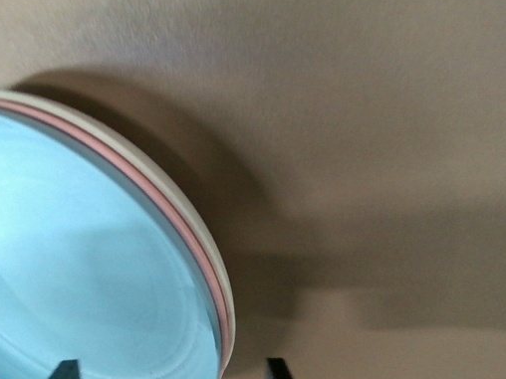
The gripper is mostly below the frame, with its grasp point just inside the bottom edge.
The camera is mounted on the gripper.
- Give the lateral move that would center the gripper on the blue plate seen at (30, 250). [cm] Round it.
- 8 cm to the left
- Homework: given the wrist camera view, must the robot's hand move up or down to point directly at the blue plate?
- up
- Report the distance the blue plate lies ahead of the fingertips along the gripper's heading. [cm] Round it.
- 5 cm
